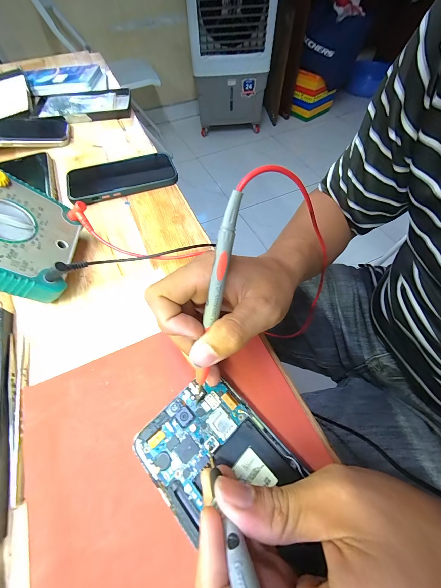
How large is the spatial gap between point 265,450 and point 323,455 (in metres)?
0.041

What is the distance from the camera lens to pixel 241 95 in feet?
5.119

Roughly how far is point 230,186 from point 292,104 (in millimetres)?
811

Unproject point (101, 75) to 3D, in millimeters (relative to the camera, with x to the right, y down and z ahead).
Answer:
(-273, -500, 528)

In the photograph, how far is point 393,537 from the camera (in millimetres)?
101

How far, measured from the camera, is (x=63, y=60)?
2.118 ft

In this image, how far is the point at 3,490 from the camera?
0.162 meters

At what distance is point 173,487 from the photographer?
158 mm

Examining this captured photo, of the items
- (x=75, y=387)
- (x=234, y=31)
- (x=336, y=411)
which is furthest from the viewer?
(x=234, y=31)

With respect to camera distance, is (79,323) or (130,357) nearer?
(130,357)

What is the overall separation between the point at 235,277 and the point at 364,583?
0.140 metres

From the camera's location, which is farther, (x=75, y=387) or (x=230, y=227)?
(x=75, y=387)

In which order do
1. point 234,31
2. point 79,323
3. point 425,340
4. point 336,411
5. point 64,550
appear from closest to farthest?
point 64,550 → point 79,323 → point 425,340 → point 336,411 → point 234,31

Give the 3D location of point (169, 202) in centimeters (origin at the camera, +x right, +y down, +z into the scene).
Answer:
(-6.9, -12.5, 32.0)

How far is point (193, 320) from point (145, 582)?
0.496 feet

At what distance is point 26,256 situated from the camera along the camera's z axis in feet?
0.685

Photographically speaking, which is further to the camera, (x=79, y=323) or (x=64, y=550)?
(x=79, y=323)

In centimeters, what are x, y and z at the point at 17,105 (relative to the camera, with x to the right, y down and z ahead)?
(-48.1, -44.7, 54.7)

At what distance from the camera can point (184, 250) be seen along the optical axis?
0.857ft

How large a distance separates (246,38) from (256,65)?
5.35 inches

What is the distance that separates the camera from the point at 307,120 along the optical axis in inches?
76.42

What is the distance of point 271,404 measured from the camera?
188 millimetres

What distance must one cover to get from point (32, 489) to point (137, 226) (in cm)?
25.7
